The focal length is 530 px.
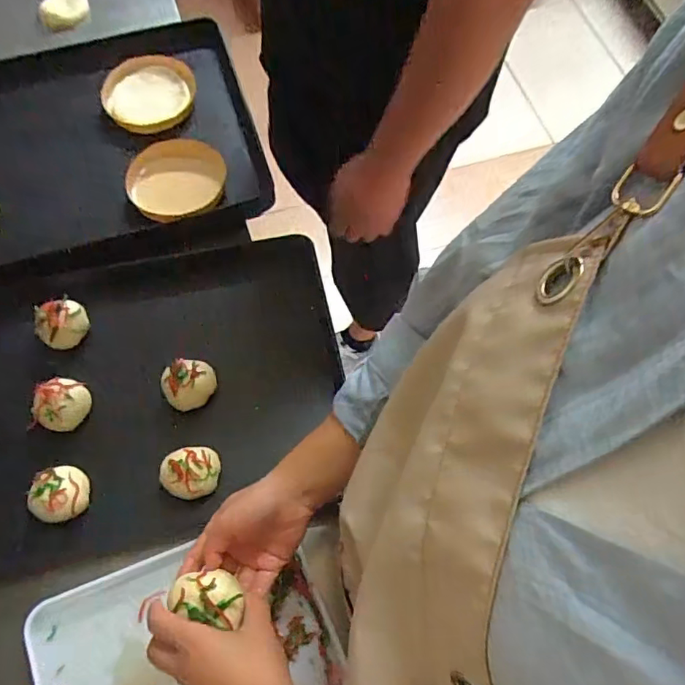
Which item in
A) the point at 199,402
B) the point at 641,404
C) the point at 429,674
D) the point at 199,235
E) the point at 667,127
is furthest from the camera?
the point at 199,235

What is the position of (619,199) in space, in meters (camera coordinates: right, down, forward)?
(0.109, -0.052, 0.235)

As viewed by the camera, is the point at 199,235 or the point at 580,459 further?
the point at 199,235

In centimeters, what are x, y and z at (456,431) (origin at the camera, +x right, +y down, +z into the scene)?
(5.2, 4.4, 24.6)

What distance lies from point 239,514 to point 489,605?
0.29 meters

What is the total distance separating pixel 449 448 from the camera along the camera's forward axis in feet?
0.81

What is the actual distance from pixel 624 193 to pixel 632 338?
0.06 m

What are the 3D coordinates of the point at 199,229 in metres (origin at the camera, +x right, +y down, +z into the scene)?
(-0.206, -0.146, 0.797)

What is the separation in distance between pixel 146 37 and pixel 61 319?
522 millimetres

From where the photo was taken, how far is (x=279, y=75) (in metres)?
0.98

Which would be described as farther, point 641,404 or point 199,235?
point 199,235

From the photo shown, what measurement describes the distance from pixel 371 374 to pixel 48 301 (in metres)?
0.50

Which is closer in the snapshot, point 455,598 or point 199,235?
point 455,598

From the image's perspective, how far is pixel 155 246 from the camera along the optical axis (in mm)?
771

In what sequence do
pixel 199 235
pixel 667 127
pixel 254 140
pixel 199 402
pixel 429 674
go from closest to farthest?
pixel 667 127 → pixel 429 674 → pixel 199 402 → pixel 199 235 → pixel 254 140

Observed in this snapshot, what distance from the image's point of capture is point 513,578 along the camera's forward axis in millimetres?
203

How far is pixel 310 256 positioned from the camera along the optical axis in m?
0.81

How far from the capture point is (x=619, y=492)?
19.2 centimetres

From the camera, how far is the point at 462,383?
251 millimetres

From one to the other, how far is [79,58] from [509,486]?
1020 millimetres

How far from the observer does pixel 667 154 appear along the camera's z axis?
0.731 feet

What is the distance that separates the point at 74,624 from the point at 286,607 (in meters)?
0.24

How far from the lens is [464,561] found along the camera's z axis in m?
0.23
